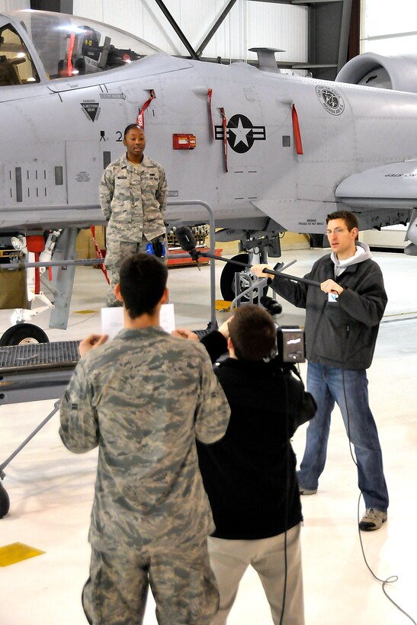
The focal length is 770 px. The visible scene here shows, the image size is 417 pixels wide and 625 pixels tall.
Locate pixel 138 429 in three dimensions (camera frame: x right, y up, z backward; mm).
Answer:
(-199, -332, -2182)

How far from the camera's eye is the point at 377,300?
4.11 metres

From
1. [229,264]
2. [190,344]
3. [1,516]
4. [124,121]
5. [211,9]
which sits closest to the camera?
[190,344]

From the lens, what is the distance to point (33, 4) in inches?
669

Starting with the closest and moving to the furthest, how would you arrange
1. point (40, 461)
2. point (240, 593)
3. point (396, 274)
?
point (240, 593) < point (40, 461) < point (396, 274)

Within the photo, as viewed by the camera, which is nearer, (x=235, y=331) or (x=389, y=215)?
(x=235, y=331)

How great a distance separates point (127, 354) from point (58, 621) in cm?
179

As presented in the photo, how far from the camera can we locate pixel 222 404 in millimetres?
2307

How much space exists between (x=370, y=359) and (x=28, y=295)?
4517 millimetres

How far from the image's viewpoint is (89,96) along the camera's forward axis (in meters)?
7.88

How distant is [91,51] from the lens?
7984 mm

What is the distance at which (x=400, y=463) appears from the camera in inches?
210

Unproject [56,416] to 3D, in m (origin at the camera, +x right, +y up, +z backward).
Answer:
(-1.32, -0.91, -6.70)

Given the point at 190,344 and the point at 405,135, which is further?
the point at 405,135

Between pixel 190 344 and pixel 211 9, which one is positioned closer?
pixel 190 344

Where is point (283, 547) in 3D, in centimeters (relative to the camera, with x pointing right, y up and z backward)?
(26, -80, -263)

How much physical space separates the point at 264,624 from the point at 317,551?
78 centimetres

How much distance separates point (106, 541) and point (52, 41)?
21.2 feet

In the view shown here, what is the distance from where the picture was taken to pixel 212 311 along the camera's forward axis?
5312mm

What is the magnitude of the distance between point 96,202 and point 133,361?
6.09 m

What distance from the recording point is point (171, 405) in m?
2.19

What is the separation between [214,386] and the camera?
7.50 feet

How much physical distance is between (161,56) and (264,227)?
8.72ft
